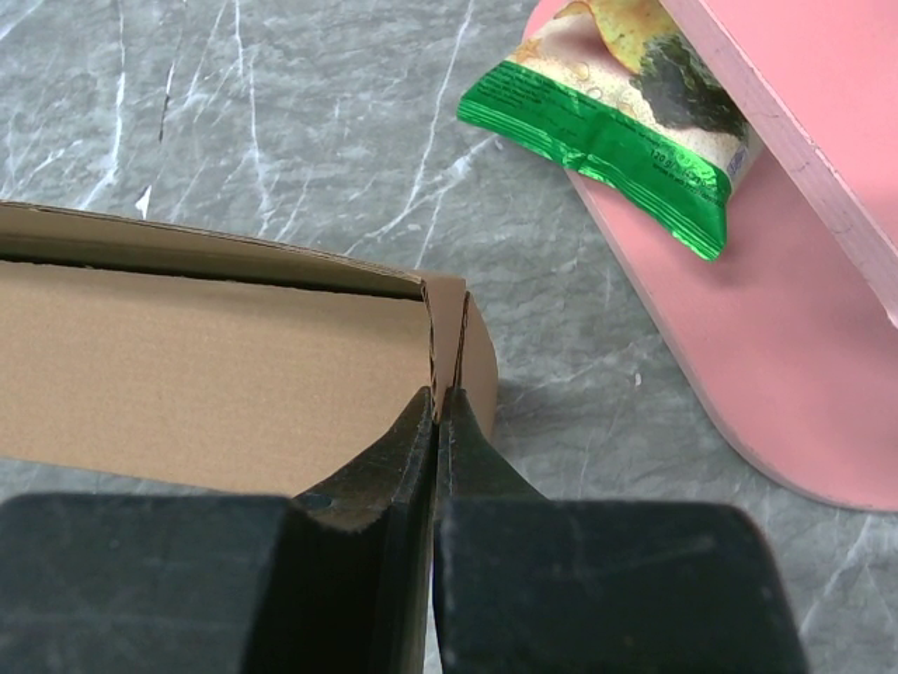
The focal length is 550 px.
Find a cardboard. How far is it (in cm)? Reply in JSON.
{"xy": [176, 354], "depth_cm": 15.9}
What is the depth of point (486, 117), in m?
0.343
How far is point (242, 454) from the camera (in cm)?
15.4
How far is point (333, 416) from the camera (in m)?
0.154
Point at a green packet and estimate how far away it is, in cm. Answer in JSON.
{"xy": [609, 94], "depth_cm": 28.2}
